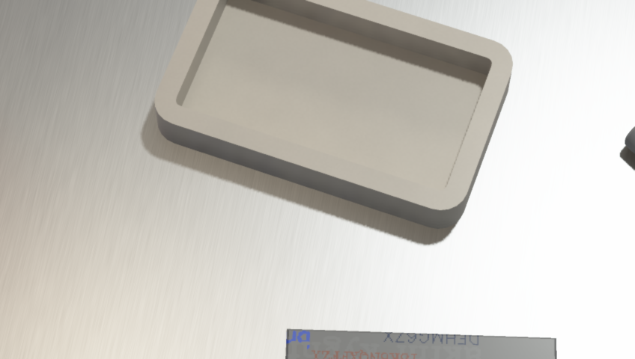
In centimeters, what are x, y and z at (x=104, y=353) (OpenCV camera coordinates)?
(-6.8, 5.6, 69.0)

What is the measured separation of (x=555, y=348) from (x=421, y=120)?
102 millimetres

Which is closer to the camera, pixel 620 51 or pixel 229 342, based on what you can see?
pixel 229 342

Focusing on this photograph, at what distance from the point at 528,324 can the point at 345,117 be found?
9.4 centimetres

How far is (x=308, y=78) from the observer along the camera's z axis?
73.0cm

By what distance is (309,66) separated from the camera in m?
0.73

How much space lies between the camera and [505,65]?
71.8 cm

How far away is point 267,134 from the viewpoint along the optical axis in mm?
707

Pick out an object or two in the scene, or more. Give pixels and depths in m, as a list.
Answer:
- tray [339,100]: 0.726 m

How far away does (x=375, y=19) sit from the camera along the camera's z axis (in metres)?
0.73

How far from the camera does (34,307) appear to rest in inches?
27.45

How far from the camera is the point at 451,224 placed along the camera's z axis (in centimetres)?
70.8

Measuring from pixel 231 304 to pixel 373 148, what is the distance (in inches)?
2.84

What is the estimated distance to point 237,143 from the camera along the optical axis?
2.316ft

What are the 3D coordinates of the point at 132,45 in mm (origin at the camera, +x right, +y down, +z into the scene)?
(-63, -46, 738)

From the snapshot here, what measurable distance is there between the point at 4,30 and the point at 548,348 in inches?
8.70
